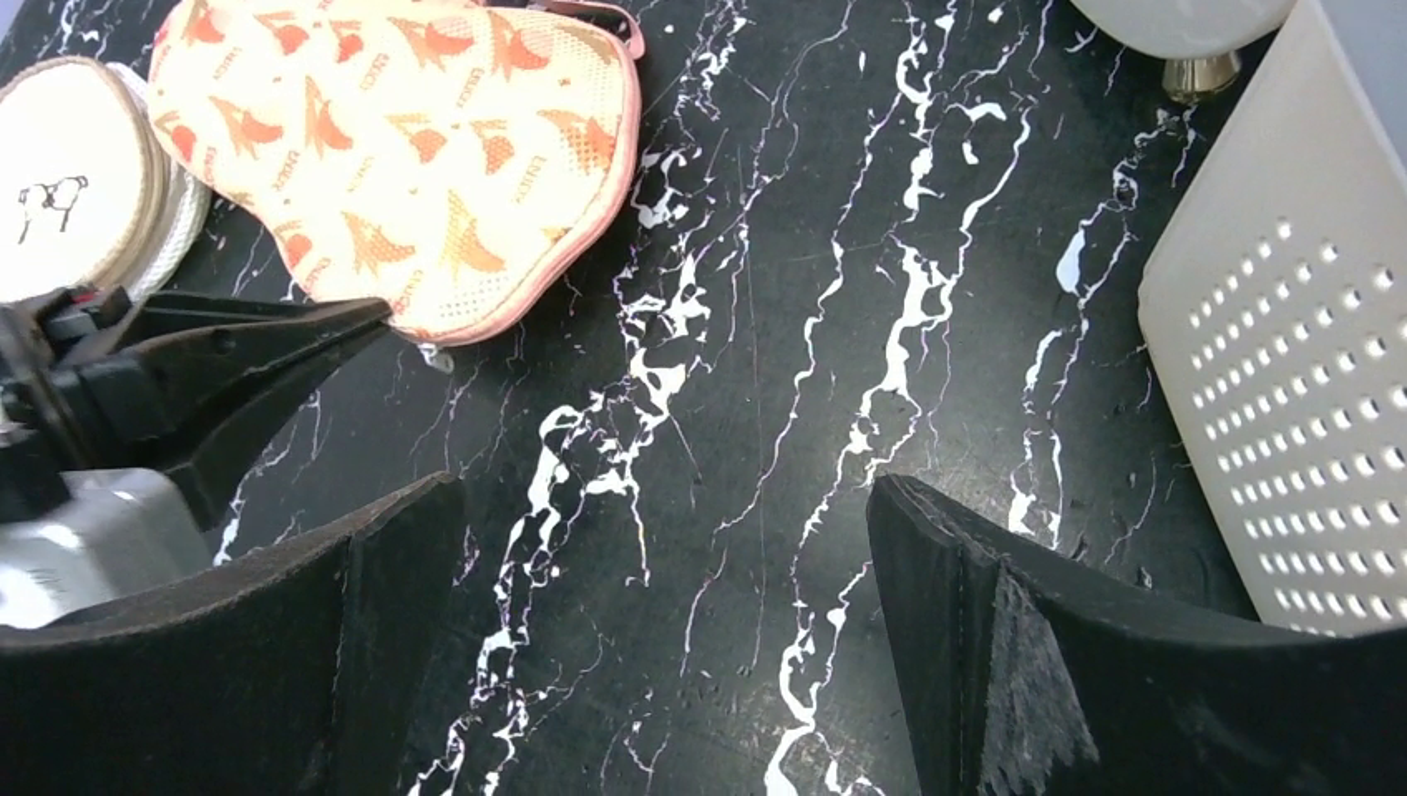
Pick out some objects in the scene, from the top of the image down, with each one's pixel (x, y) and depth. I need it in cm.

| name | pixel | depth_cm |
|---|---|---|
| white round object | [90, 194] | 41.6 |
| white perforated plastic basket | [1273, 299] | 16.5 |

